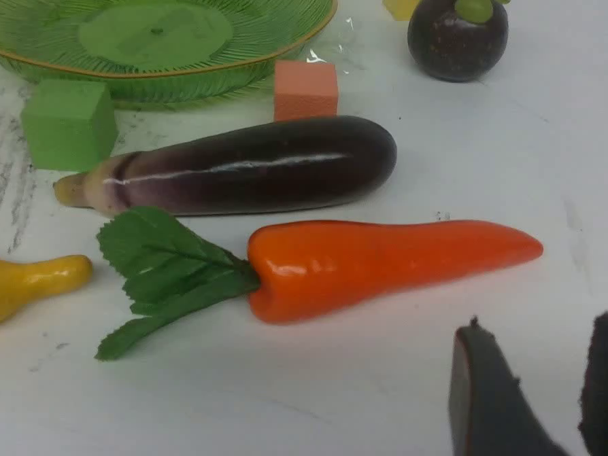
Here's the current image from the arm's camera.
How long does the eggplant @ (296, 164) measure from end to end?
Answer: Probably 17.0 cm.
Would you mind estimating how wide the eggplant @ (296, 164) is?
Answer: The eggplant @ (296, 164): about 3.9 cm.
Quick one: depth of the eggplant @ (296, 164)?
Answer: That's 29.2 cm.
